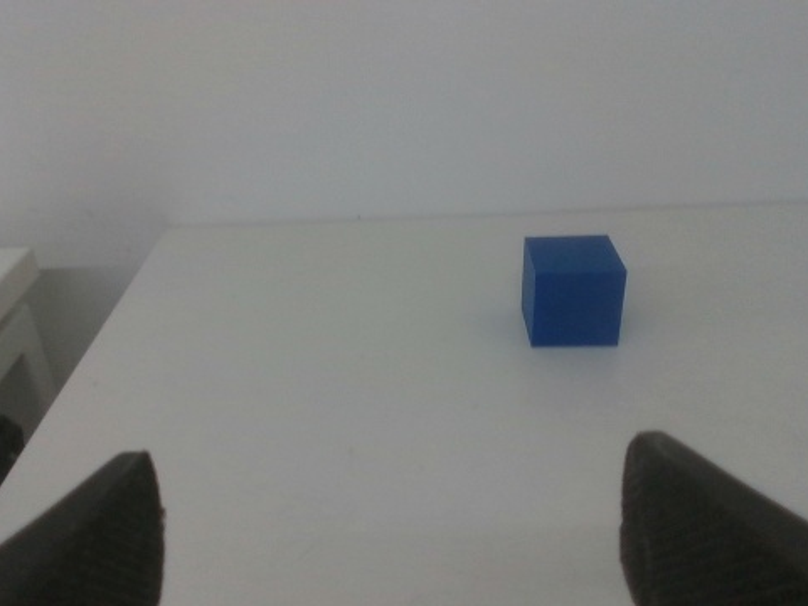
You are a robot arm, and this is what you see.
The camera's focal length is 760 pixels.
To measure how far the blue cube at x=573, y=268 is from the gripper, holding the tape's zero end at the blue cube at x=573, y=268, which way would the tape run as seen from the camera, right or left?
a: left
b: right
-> a
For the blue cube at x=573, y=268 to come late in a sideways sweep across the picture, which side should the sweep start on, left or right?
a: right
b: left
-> b
